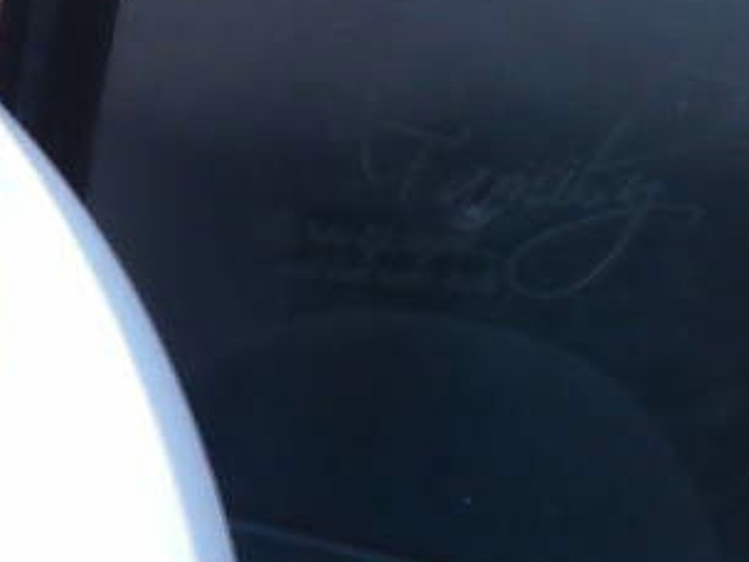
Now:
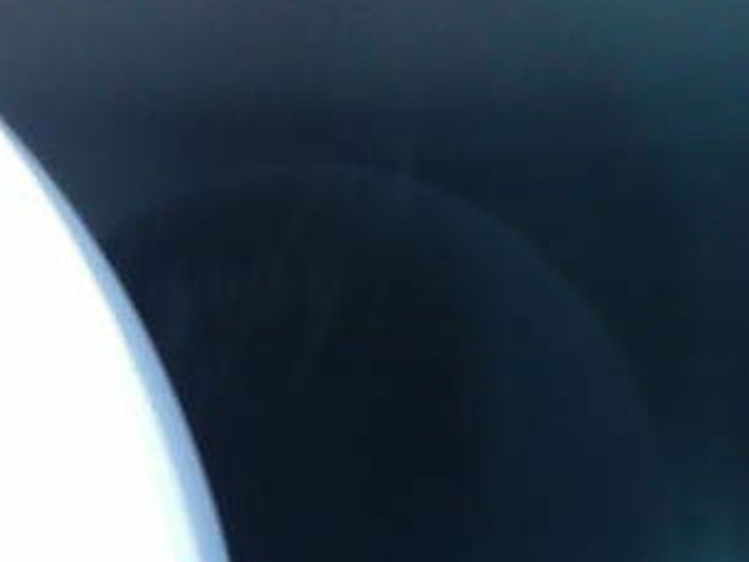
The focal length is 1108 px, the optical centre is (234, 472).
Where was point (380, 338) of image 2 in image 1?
[698, 233]
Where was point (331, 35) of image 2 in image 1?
out of view
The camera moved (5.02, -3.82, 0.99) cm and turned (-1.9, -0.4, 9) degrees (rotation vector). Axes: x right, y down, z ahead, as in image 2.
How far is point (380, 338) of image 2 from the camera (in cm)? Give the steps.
In image 1: (698, 233)
Lens distortion: small
Without the rotation = (698, 233) rotated by (1.9, 0.4, -9) degrees = (665, 122)
Disparity in x = 665 - 380 = 285 px
Pixels from centre = 665 - 234 = 431 px
Depth = (focal length * move right - pixels from centre * move ahead) / disparity = (1108 * 5.02 - 431 * 0.99) / 285 = (5562.16 - 426.69) / 285 = 5135.47 / 285 = 18.0 cm
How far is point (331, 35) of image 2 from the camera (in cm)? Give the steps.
In image 1: out of view, so can't triangulate
Depth ≈ 18.4 cm
